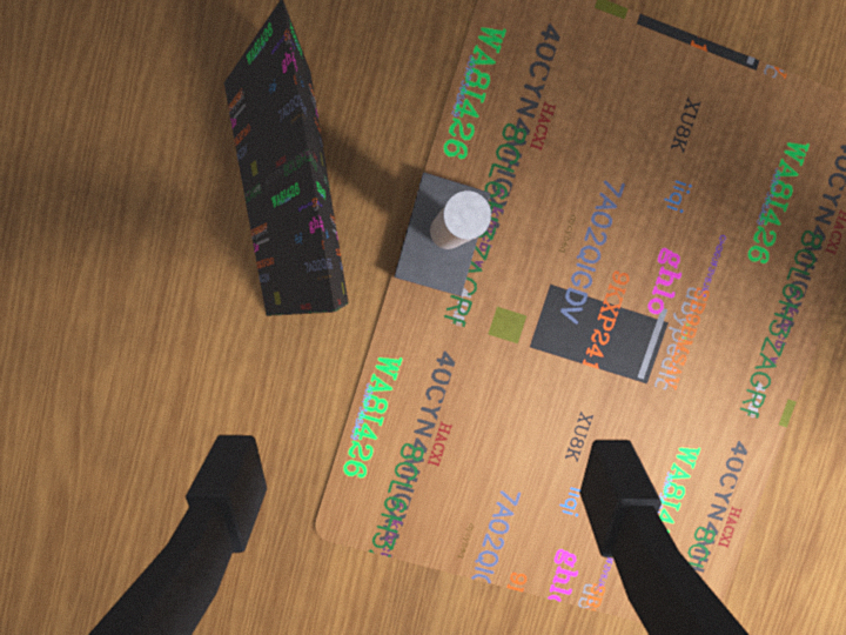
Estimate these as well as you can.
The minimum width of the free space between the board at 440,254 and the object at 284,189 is 2.8 cm.
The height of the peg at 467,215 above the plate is 6.7 cm.
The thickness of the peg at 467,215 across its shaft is 2.0 cm.
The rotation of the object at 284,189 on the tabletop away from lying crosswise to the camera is 81°.
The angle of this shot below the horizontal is 84°.
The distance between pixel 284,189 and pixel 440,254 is 8.9 cm.
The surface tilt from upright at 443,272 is 90°.
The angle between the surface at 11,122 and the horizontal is 0°.
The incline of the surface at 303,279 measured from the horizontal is 56°.
